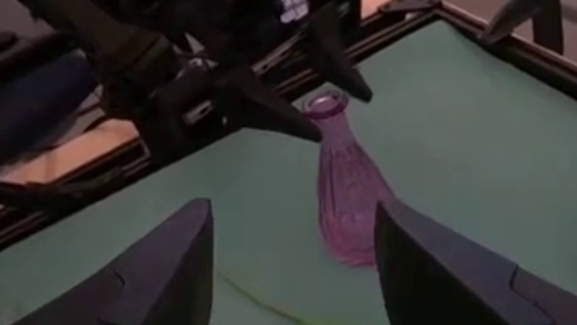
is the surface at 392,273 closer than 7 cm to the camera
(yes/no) No.
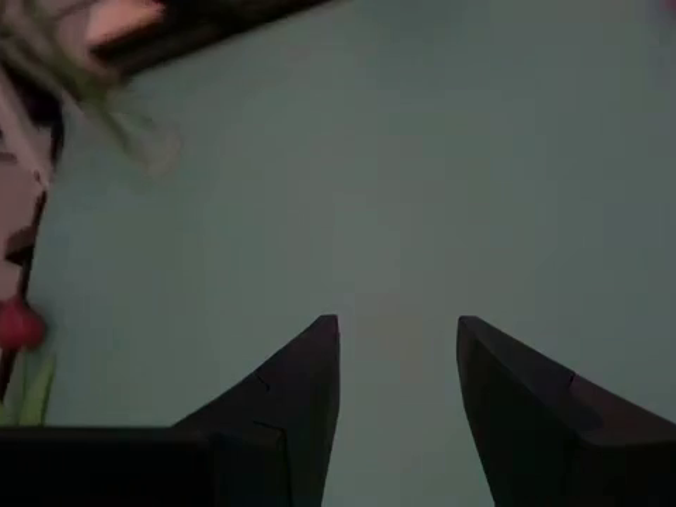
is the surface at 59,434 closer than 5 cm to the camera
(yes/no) Yes.
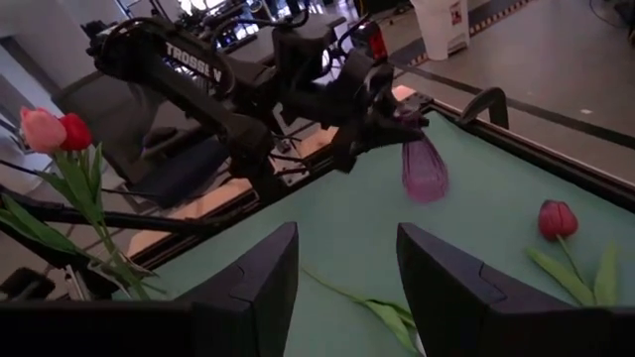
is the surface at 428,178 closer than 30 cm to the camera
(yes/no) No.
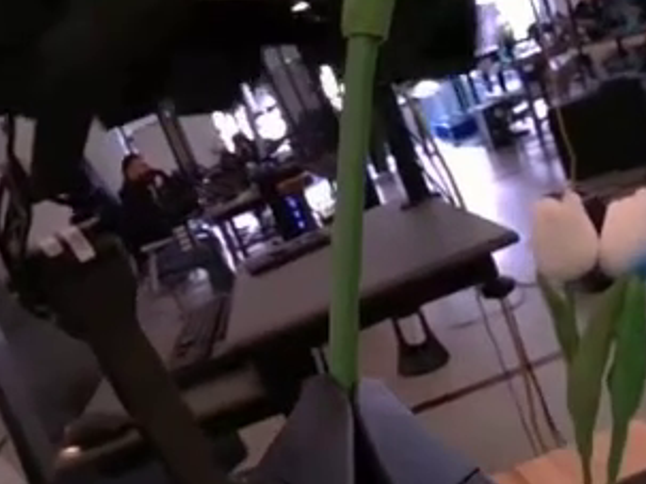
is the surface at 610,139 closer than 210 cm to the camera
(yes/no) No.
